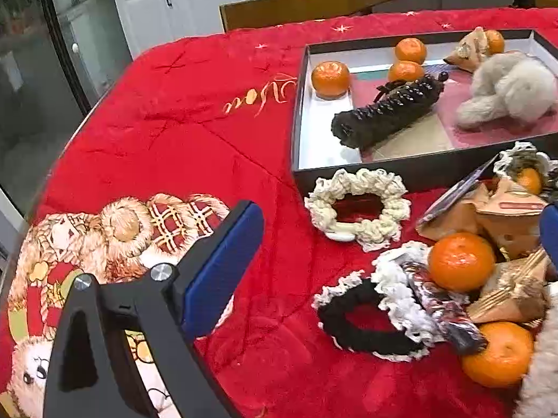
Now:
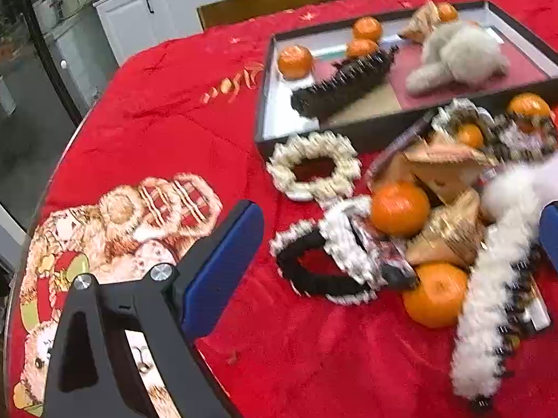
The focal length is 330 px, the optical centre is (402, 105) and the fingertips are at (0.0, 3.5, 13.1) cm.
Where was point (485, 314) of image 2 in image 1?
[554, 377]
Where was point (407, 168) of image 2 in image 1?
[474, 219]
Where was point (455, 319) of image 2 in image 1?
[519, 381]
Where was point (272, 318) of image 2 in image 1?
[309, 375]
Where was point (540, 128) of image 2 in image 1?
out of view
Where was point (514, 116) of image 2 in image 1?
out of view
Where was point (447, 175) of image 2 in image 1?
[517, 228]
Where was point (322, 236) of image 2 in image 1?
[376, 292]
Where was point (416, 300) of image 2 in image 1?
[480, 363]
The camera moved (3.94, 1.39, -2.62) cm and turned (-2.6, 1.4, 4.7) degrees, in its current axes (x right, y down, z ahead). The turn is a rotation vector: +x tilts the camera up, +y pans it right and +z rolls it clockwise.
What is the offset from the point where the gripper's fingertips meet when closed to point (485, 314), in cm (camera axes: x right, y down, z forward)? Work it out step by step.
Match in image 1: (554, 377)
Lens distortion: too large to triangulate
Estimated depth ≈ 14.2 cm
Right of the camera ≈ 4.3 cm
Down from the camera ≈ 10.8 cm
Offset = (right, down, depth) - fingertips = (4.3, 10.8, 14.2) - (0.0, 3.5, 13.1) = (4.3, 7.3, 1.1) cm
Is that point where the fingertips would close? no
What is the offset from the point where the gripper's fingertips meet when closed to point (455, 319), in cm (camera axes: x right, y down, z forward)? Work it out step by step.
Match in image 1: (519, 381)
Lens distortion: too large to triangulate
Estimated depth ≈ 15.4 cm
Right of the camera ≈ 3.0 cm
Down from the camera ≈ 11.9 cm
Offset = (right, down, depth) - fingertips = (3.0, 11.9, 15.4) - (0.0, 3.5, 13.1) = (3.0, 8.4, 2.3) cm
Is that point where the fingertips would close? no
